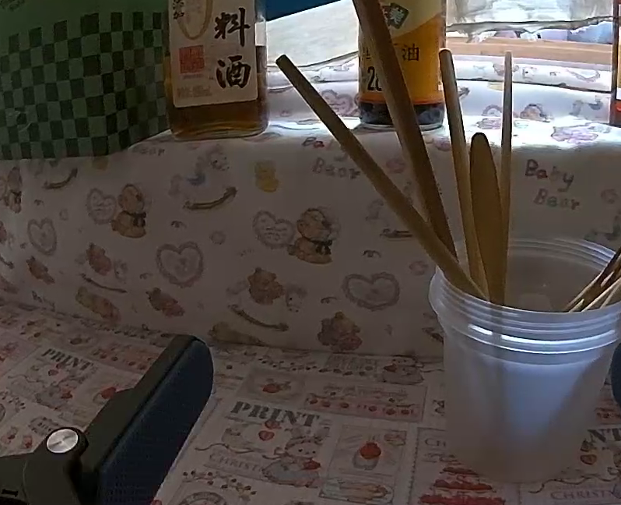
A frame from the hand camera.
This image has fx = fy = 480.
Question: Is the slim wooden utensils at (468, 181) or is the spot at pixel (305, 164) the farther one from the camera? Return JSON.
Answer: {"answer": "spot at pixel (305, 164)"}

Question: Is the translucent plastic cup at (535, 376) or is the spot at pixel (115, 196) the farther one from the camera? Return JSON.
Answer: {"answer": "spot at pixel (115, 196)"}

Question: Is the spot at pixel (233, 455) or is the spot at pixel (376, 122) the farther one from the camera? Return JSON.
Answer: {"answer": "spot at pixel (376, 122)"}

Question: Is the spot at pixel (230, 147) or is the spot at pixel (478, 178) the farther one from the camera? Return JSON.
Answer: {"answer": "spot at pixel (230, 147)"}

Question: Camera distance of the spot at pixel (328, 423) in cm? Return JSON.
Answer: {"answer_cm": 26.5}

